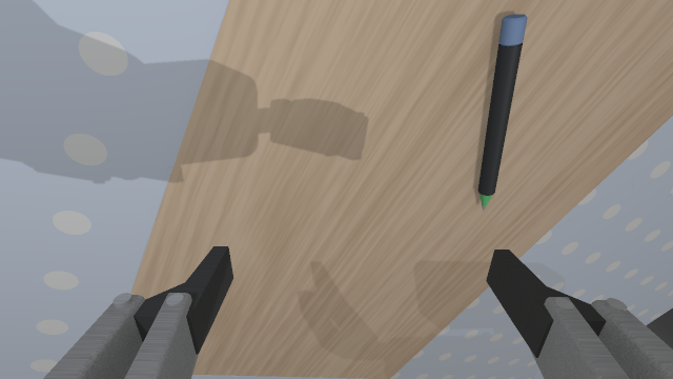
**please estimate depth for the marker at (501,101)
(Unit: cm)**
17.6 centimeters

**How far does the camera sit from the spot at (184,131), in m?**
0.156 meters

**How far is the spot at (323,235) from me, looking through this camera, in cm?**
21.9 centimeters

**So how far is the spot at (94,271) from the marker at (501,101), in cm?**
26.5 centimeters

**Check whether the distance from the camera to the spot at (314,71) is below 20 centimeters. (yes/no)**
yes

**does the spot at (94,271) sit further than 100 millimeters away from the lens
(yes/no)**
yes

